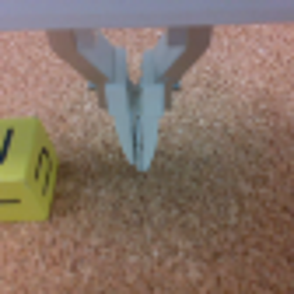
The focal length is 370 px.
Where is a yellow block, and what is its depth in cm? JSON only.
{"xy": [19, 169], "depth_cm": 15.0}
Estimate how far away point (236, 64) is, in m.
0.234
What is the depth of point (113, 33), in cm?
25.7
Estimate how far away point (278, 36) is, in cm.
24.7
